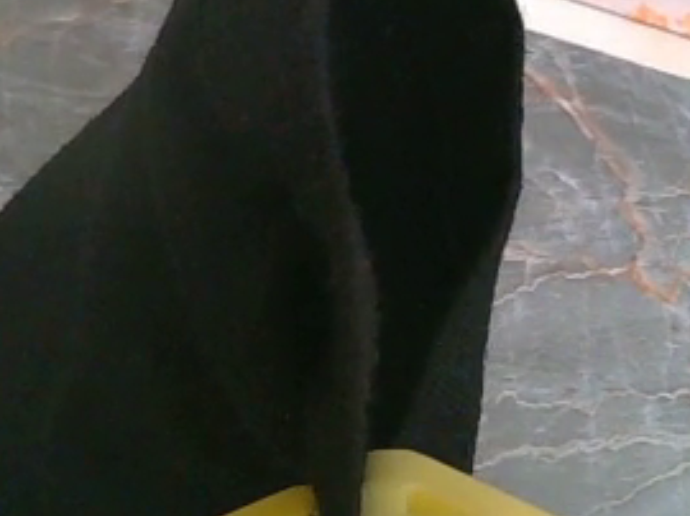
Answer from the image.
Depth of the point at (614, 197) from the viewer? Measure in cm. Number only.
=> 22.9
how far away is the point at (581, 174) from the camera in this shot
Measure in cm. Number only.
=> 22.7
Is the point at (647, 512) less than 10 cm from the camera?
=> no
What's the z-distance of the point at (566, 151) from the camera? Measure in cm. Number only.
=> 22.6
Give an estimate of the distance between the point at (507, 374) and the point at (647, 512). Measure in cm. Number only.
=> 4.3
